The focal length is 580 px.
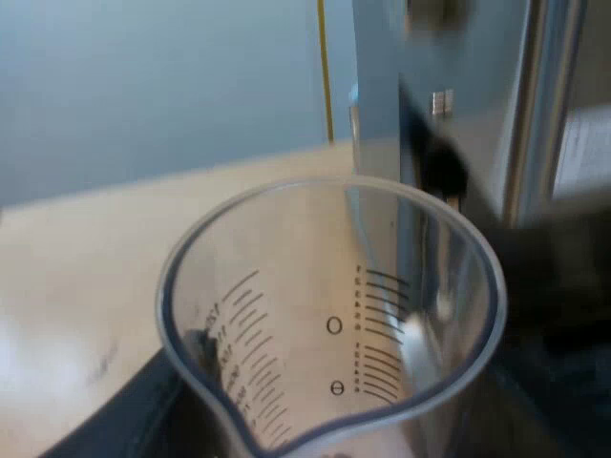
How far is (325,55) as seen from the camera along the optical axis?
1057mm

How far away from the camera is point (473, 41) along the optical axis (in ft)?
0.633

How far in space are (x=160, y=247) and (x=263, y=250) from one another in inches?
18.37

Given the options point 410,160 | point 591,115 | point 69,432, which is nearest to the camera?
point 591,115

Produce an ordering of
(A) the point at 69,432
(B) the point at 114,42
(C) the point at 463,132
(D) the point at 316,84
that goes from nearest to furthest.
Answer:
(C) the point at 463,132
(A) the point at 69,432
(B) the point at 114,42
(D) the point at 316,84

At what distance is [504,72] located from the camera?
6.89 inches

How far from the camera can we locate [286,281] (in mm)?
114

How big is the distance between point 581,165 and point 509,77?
0.117 feet

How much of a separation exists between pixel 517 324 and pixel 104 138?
0.907 m

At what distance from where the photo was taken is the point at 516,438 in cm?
8.4

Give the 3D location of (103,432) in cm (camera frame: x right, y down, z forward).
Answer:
(-2.9, 2.6, 8.0)

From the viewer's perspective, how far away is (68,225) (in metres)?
0.594

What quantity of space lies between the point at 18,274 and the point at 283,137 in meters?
0.680

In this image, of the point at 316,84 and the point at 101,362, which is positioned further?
the point at 316,84

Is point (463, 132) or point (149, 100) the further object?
point (149, 100)

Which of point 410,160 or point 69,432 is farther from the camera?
point 69,432

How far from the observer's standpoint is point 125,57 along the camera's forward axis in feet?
3.245

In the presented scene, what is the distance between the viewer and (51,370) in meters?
0.461

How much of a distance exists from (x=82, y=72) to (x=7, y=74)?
0.119m

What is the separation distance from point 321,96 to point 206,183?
1.782 feet

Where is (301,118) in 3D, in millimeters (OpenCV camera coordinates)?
(-24, -243, 1127)

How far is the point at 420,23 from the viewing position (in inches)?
8.43

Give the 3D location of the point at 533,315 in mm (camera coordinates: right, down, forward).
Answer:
(143, 47, 378)
